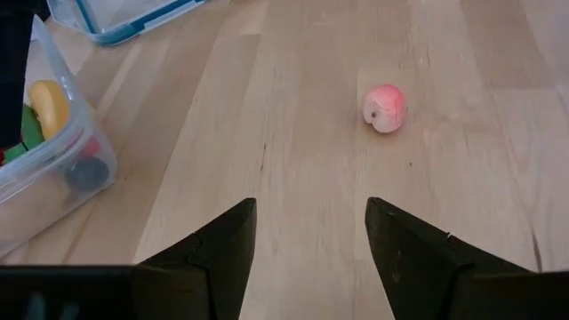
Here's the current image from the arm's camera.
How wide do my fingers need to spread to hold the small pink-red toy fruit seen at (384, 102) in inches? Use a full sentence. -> From the image, the width of the small pink-red toy fruit seen at (384, 102) is estimated at 1.1 inches.
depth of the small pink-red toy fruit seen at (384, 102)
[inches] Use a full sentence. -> Measured from the camera, the small pink-red toy fruit seen at (384, 102) is 7.5 inches away.
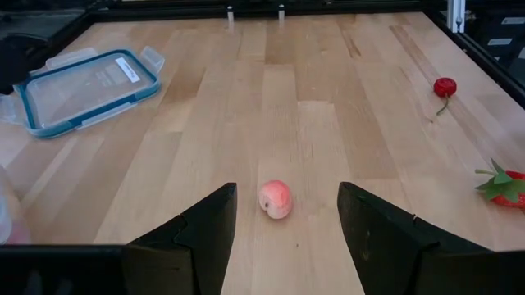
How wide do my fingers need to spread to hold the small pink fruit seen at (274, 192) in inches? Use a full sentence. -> From the image, the width of the small pink fruit seen at (274, 192) is estimated at 1.2 inches.
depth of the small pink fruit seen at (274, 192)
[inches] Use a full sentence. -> Measured from the camera, the small pink fruit seen at (274, 192) is 8.9 inches away.
